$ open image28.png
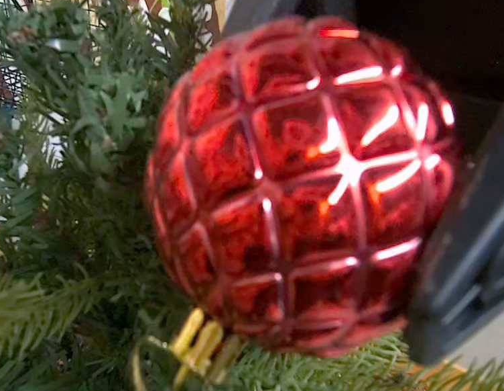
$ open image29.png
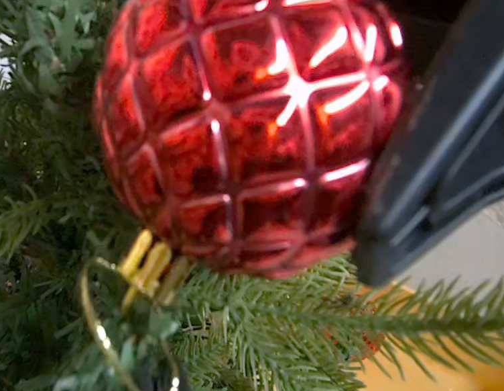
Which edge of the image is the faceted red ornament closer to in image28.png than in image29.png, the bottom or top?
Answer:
Bottom
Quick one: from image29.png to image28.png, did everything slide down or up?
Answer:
Down
